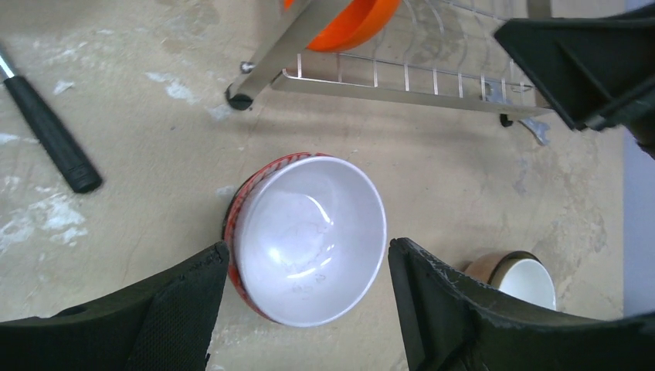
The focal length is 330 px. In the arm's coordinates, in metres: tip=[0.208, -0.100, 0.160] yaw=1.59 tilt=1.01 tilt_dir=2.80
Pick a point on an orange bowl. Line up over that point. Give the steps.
Orange bowl: pixel (364, 17)
Spot straight below the gripper: (254, 234)
Offset right in the picture ≈ 0.054 m
Offset up in the picture ≈ 0.145 m
Picture right, in the arm's axes = (cos(yaw), sin(yaw)) = (cos(1.59), sin(1.59)) = (-0.019, 1.000)
Picture up, in the arm's axes = (-sin(yaw), cos(yaw)) = (-1.000, -0.019)
Move = offset right × picture right + offset up × picture up = 0.054 × (-0.019, 1.000) + 0.145 × (-1.000, -0.019) = (-0.146, 0.051) m
Goal = tip + move = (0.208, -0.100) + (-0.146, 0.051) = (0.062, -0.049) m
Length of the move = √((-0.146)² + 0.051²) = 0.155 m
Lined up before the move (within 0.02 m)? 0.155 ≥ 0.02, so no
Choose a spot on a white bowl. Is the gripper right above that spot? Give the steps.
White bowl: pixel (310, 229)
Spot straight below the gripper: (254, 234)
Offset right in the picture ≈ 0.047 m
Offset up in the picture ≈ 0.002 m
Picture right, in the arm's axes = (cos(yaw), sin(yaw)) = (cos(1.59), sin(1.59)) = (-0.019, 1.000)
Picture up, in the arm's axes = (-sin(yaw), cos(yaw)) = (-1.000, -0.019)
Move = offset right × picture right + offset up × picture up = 0.047 × (-0.019, 1.000) + 0.002 × (-1.000, -0.019) = (-0.003, 0.047) m
Goal = tip + move = (0.208, -0.100) + (-0.003, 0.047) = (0.205, -0.053) m
Length of the move = √((-0.003)² + 0.047²) = 0.047 m
Lined up (within 0.02 m)? 0.047 ≥ 0.02, so no
